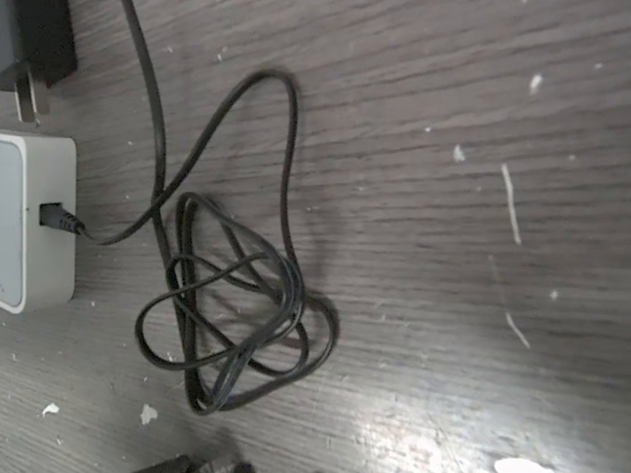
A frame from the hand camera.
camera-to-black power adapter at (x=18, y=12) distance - 189 mm
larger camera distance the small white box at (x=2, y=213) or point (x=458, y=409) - The small white box at (x=2, y=213)
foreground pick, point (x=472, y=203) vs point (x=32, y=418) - Point (x=472, y=203)
